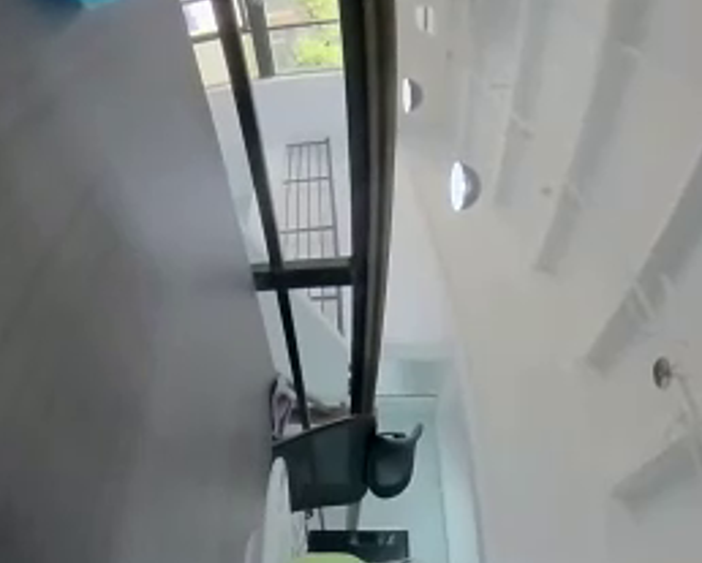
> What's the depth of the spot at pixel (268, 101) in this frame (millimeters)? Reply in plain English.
The distance from the camera to the spot at pixel (268, 101) is 6142 millimeters.
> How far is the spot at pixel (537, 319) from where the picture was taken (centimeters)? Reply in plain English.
From where the picture was taken, the spot at pixel (537, 319) is about 451.6 centimeters away.
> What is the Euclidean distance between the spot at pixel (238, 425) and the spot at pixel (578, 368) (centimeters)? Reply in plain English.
Going straight from the spot at pixel (238, 425) to the spot at pixel (578, 368) covers 428.0 centimeters.
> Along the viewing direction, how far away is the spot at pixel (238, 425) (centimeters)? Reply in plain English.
The range from the camera to the spot at pixel (238, 425) is 57.3 centimeters.
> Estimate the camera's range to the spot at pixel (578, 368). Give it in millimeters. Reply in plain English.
From the lens, the spot at pixel (578, 368) is about 4010 millimeters away.
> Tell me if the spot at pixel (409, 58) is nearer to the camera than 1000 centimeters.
yes
